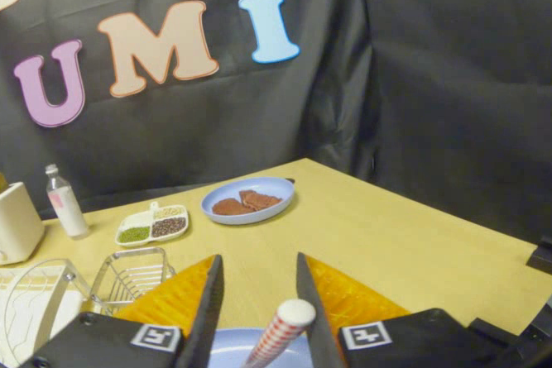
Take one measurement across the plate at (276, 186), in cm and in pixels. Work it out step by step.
Real size ≈ 21.1 cm
Opposite edges: (202, 210), (294, 192)
Size in the image = √((294 - 202)² + (210 - 192)²) = 94 px
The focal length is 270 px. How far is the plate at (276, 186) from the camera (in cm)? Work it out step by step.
Depth = focal length × real size / size in the image = 270 × 21.1 / 94 = 60.6 cm
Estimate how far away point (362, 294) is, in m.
0.096
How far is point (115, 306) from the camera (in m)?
0.196
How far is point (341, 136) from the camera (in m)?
1.000
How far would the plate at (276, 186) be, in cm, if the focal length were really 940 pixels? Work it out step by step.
Depth = focal length × real size / size in the image = 940 × 21.1 / 94 = 211.0 cm
